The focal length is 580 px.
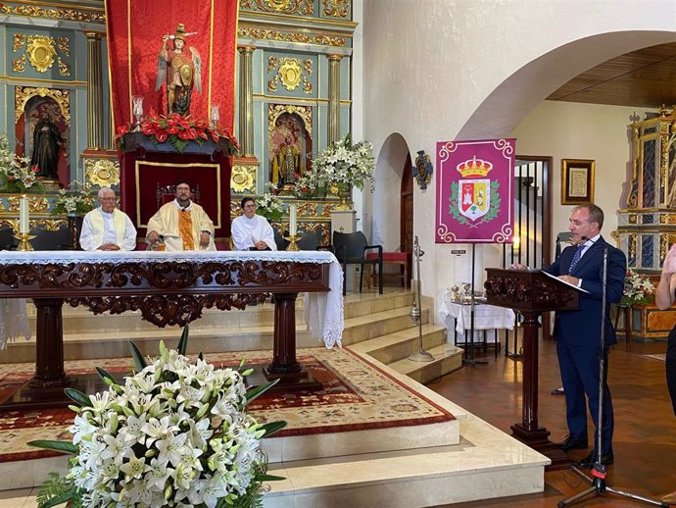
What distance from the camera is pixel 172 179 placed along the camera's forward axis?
8062mm

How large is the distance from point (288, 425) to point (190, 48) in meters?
6.73

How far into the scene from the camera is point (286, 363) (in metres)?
4.62

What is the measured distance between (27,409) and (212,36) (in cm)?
704

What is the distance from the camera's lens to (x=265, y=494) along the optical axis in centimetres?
295

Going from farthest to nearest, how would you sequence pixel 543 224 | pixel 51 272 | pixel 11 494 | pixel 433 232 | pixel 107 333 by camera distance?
1. pixel 543 224
2. pixel 433 232
3. pixel 107 333
4. pixel 51 272
5. pixel 11 494

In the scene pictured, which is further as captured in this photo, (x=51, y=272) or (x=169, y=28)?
(x=169, y=28)

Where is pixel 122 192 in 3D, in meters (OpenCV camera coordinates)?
(-2.95, -0.84, 7.92)

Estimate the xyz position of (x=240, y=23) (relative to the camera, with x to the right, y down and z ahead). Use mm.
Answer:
(-1707, -4040, 10109)

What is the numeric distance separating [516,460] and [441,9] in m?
6.07

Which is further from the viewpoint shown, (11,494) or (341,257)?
(341,257)

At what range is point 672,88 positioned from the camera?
8.12 meters

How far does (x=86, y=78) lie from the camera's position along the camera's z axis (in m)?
9.53

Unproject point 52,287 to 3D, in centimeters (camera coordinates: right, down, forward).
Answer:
(-191, 23, 385)

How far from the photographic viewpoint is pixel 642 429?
4.42 meters

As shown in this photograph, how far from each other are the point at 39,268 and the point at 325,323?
201cm

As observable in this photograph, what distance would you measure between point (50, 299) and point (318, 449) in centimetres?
213

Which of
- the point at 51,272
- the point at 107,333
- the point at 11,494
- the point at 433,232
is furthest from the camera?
the point at 433,232

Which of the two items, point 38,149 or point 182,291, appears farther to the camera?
point 38,149

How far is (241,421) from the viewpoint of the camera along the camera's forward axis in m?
1.52

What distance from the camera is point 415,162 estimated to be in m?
8.09

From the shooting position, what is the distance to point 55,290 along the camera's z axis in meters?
3.86

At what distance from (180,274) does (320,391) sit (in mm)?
1352
